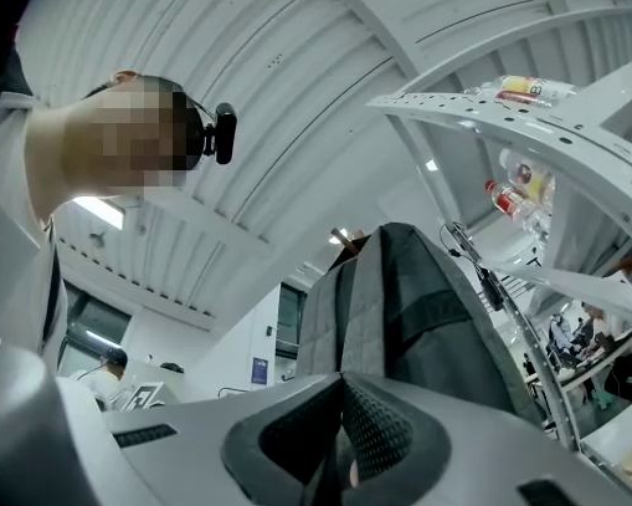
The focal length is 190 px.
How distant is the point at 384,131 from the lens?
3.957 feet

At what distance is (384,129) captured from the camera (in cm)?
120.2

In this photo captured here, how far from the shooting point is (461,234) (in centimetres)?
59.7

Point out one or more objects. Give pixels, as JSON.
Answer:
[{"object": "backpack", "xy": [425, 317]}]

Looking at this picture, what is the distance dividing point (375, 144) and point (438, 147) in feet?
3.284

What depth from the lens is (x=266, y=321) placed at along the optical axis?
3.602 metres

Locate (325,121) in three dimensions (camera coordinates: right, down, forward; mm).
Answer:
(44, -915, 1188)

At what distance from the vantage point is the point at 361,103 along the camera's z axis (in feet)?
3.610

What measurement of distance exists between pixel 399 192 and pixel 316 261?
2.055 metres

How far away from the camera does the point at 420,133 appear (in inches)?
16.09

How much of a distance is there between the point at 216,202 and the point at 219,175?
234mm

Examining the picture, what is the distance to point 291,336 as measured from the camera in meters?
3.955

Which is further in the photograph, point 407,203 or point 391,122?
point 407,203

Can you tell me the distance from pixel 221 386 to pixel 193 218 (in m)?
2.743

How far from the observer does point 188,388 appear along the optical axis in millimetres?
2274

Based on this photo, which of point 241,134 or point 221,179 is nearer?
point 241,134

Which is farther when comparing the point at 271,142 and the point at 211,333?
the point at 211,333

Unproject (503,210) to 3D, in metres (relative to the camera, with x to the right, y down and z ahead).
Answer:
(0.391, -0.104, 0.283)
